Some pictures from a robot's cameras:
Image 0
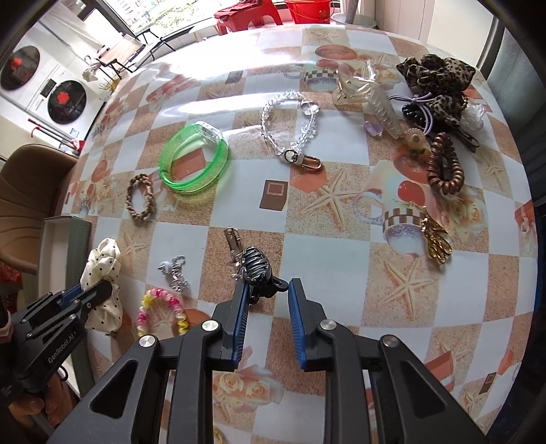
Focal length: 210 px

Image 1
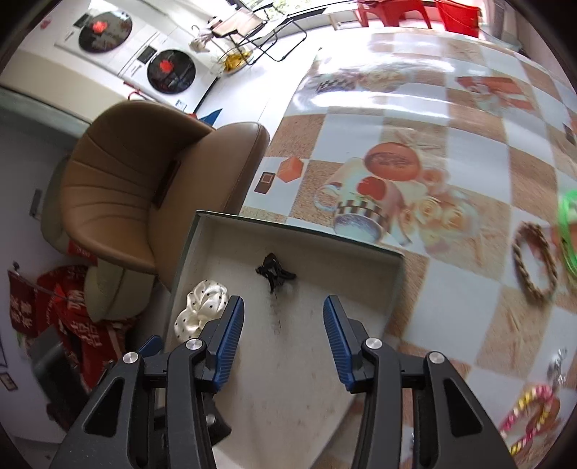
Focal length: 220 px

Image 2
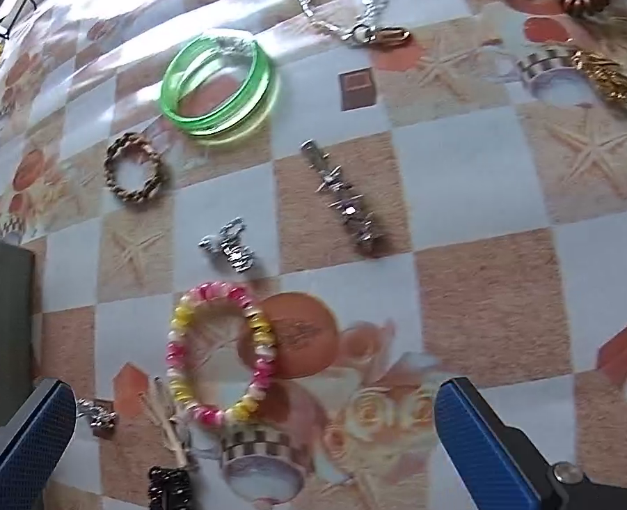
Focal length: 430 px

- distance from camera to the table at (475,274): 18.1 cm
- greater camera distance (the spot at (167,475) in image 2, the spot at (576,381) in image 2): the spot at (167,475) in image 2
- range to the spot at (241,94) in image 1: 139.7 cm
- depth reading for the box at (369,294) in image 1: 15.4 cm
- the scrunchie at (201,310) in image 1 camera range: 20.0 cm
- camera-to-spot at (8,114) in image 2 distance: 37.6 cm
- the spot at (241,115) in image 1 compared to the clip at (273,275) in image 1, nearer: the clip at (273,275) in image 1
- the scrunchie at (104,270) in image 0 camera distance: 16.2 cm
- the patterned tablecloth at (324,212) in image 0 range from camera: 15.7 cm
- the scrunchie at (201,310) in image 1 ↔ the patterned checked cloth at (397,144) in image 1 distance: 24.2 cm
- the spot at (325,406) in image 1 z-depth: 14.7 cm
